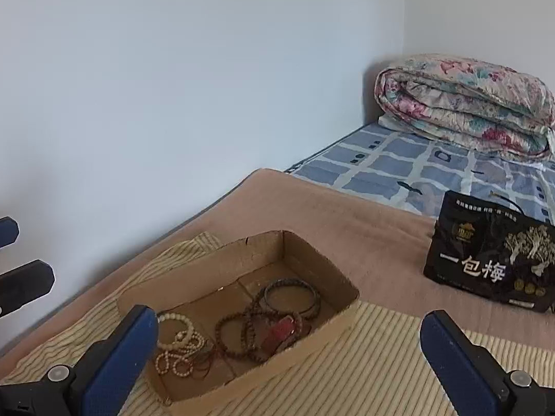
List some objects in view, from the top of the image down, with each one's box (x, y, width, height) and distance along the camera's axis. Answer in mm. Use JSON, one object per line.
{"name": "beaded bracelet", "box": [157, 312, 37, 39], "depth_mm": 358}
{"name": "beaded bracelet", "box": [242, 312, 63, 52], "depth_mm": 353}
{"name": "beaded bracelet", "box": [154, 330, 52, 48], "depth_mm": 332}

